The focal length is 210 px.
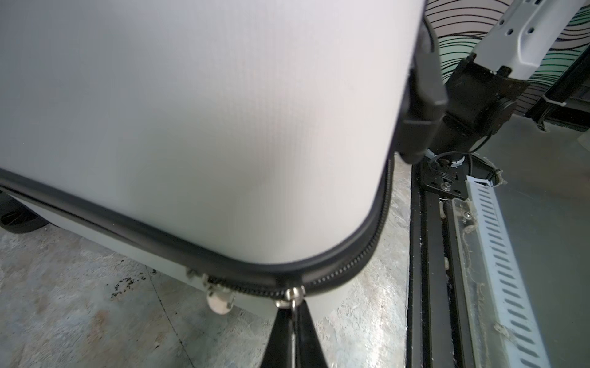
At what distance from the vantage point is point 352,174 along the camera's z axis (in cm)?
6.6

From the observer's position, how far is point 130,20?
0.152 feet

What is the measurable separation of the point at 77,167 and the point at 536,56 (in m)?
0.416

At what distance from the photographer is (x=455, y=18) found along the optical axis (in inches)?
19.22

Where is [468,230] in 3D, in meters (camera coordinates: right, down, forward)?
(0.238, 0.056, 0.278)

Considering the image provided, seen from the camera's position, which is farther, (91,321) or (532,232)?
(532,232)

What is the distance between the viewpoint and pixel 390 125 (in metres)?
0.069

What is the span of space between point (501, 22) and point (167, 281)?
482mm

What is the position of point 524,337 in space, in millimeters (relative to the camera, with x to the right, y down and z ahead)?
(232, 141, 205)

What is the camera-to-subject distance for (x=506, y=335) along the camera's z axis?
20.4 centimetres

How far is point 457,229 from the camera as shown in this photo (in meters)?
0.282

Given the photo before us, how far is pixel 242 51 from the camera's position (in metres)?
0.045

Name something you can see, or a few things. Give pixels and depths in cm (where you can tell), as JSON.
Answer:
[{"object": "zipper slider", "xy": [295, 293], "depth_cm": 8.5}, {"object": "black zippers", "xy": [335, 273]}]

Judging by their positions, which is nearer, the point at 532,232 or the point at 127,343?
the point at 127,343

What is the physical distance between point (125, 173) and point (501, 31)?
398 mm

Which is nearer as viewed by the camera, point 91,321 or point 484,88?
point 91,321

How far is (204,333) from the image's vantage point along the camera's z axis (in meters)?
0.192

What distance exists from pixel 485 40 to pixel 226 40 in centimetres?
37.3
